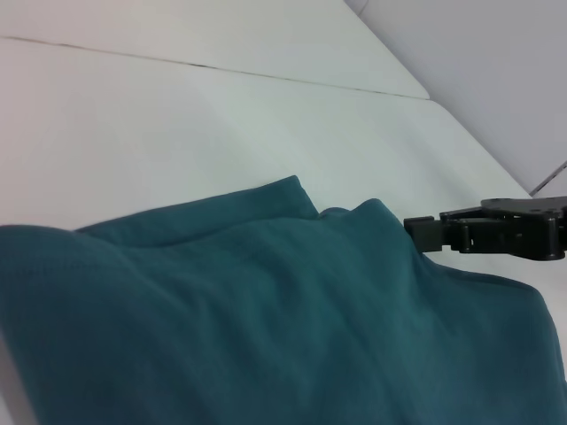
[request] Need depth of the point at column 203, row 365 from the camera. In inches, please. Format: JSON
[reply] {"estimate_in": 7.6}
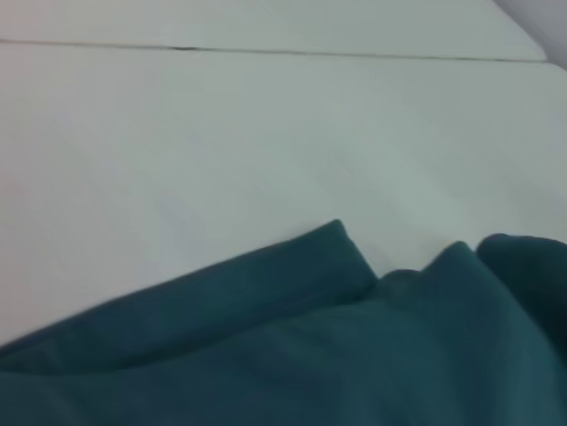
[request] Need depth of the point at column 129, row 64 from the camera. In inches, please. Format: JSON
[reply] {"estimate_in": 15.1}
